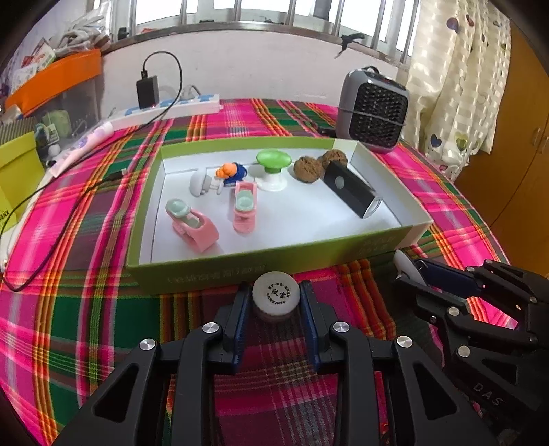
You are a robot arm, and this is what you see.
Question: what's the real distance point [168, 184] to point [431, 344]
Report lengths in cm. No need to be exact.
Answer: Roughly 28cm.

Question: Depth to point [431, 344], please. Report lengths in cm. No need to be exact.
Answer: Roughly 12cm.

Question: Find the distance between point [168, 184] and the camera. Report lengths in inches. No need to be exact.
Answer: Roughly 8in.

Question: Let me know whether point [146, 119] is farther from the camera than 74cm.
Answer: No.

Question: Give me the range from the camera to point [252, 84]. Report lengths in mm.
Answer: Roughly 463mm.

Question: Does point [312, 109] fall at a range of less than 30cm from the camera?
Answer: No.

